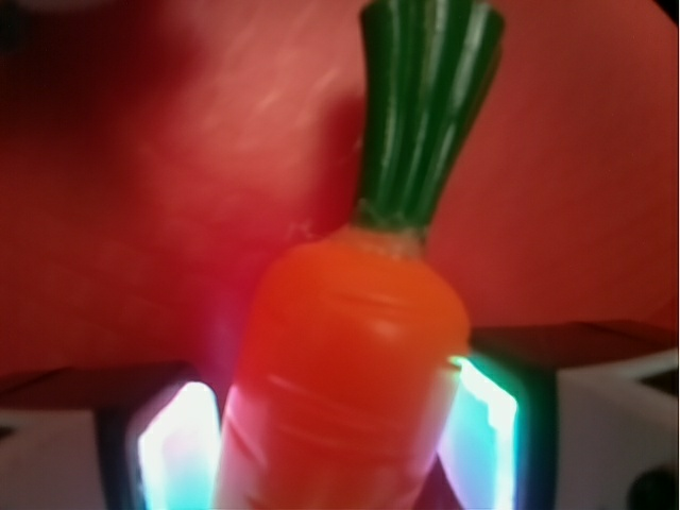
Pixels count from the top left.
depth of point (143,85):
0.081 m
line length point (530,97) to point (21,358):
0.151 m
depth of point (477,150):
0.091 m
